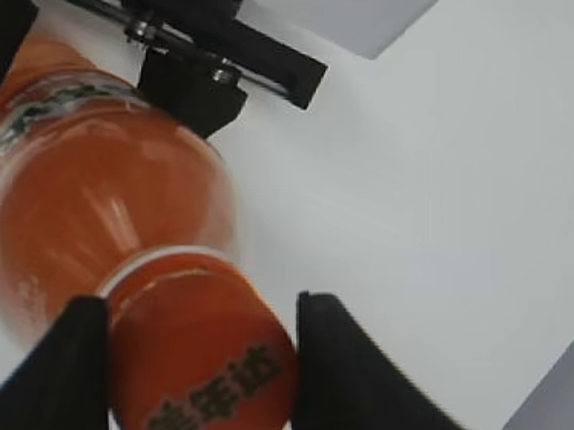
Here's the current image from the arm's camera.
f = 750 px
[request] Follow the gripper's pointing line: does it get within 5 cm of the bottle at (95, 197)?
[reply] yes
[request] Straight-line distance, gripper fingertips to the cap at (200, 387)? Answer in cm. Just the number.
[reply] 1.2
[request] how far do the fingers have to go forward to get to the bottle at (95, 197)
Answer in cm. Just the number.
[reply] 3.2
